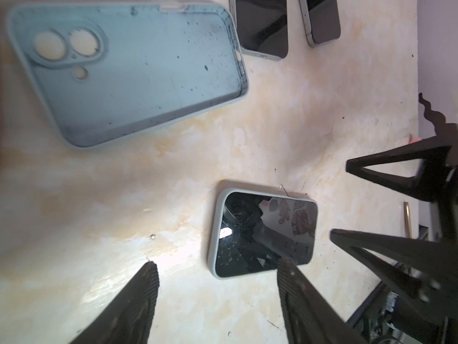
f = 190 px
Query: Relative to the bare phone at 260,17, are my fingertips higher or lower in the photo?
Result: Lower
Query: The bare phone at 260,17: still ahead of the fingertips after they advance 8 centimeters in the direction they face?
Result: Yep
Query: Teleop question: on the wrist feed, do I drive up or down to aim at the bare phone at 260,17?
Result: Up
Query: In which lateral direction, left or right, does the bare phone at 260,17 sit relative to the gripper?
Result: Right
